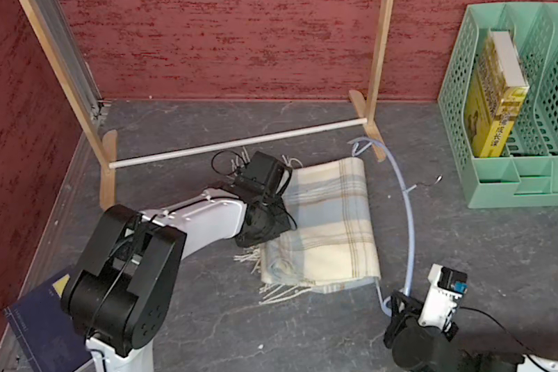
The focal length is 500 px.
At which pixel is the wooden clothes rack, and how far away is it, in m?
(111, 165), 1.087 m
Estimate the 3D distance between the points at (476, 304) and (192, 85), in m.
0.804
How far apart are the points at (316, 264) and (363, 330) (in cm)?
14.0
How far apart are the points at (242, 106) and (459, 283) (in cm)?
70.9
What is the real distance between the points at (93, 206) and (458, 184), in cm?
77.4
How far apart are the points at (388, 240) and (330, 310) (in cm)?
18.6
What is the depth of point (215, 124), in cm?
119.9
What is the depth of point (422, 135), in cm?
117.9
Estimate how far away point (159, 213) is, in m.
0.577
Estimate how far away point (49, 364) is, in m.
0.834
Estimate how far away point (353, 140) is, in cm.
105.4
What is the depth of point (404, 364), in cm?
61.8
